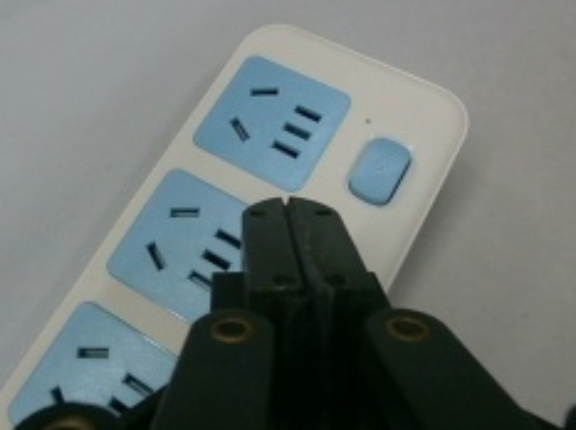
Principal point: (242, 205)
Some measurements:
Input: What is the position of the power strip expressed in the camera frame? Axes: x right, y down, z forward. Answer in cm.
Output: (2.2, -2.3, 15.0)
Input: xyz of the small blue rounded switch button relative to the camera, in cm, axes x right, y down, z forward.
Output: (3.7, -1.1, 14.3)
